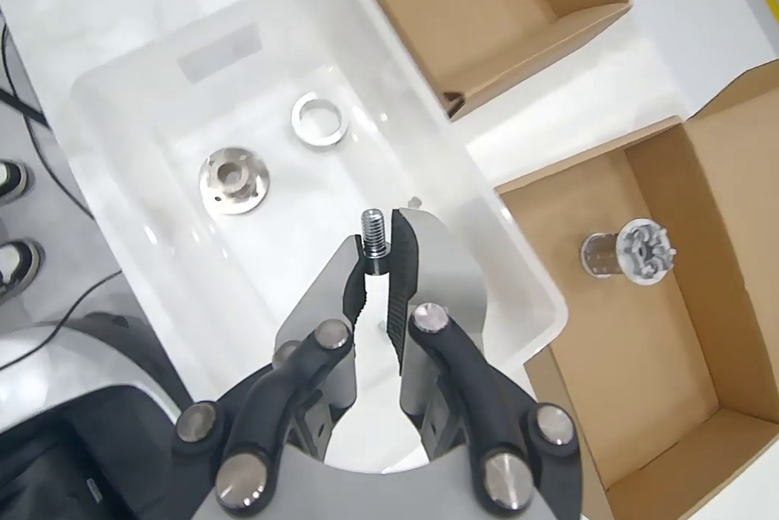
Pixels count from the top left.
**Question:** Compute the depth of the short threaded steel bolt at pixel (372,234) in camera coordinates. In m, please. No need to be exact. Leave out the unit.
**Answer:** 0.11

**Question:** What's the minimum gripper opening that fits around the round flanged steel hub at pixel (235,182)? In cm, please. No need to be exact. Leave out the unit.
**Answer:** 6

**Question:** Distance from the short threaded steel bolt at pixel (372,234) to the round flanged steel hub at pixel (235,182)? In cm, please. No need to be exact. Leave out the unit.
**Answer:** 22

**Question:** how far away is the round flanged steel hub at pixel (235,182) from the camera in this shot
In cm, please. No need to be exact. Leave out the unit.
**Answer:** 30

